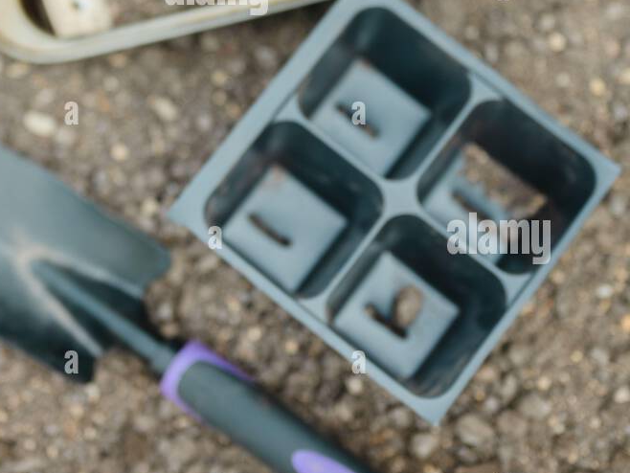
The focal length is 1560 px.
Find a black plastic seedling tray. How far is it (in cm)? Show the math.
Position in the image: (393, 195)
Edge pixels: (274, 84), (517, 307)
Size in pixels = sqrt((517 - 274)^2 + (307 - 84)^2) = 330 px
True size: about 13.9 cm
Depth = focal length * true size / size in pixels = 1560 * 13.9 / 330 = 65.7 cm
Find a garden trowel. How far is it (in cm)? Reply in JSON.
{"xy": [82, 298], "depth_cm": 67.8}
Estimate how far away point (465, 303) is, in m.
0.659
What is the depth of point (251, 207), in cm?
67.7
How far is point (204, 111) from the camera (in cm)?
70.6
